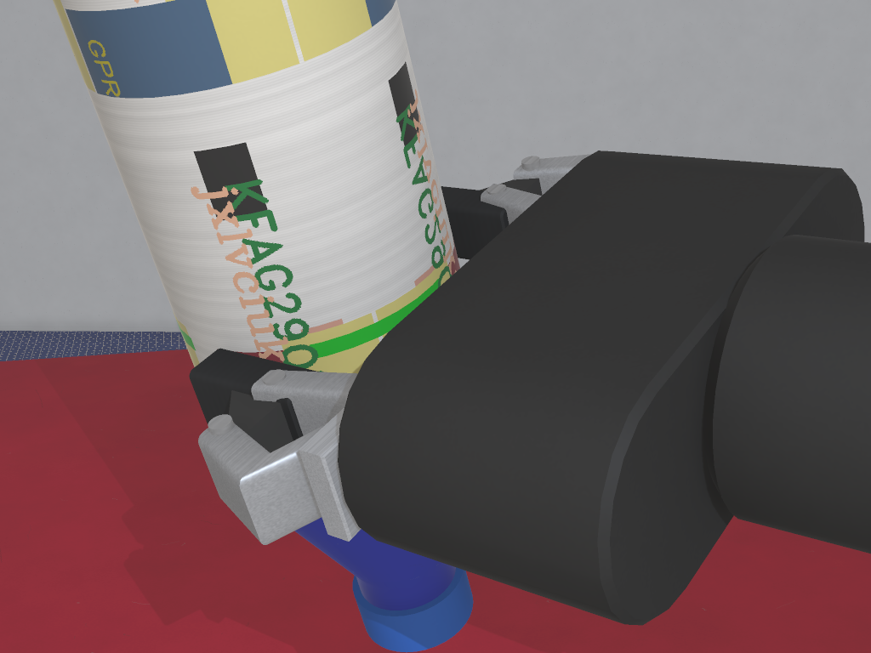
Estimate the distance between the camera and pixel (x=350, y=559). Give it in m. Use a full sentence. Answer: Relative to the camera, pixel (x=350, y=559) sits at a depth of 0.29 m.
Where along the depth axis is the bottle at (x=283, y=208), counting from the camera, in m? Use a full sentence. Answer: The image puts the bottle at (x=283, y=208) at a depth of 0.22 m.
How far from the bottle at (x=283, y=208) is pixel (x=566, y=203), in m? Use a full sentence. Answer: A straight line from pixel (x=566, y=203) to the bottle at (x=283, y=208) would be 0.06 m long.
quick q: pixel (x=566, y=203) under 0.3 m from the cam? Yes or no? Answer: yes
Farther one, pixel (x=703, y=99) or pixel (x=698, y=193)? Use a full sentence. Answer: Out of pixel (x=703, y=99) and pixel (x=698, y=193), the one further from the camera is pixel (x=703, y=99).
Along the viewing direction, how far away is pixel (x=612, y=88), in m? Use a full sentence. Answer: Pixel (x=612, y=88) is at a depth of 2.98 m.
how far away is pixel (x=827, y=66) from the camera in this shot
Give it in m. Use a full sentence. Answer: Along the camera's viewing axis, pixel (x=827, y=66) is 2.96 m out.
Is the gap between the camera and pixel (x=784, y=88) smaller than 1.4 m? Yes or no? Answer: no
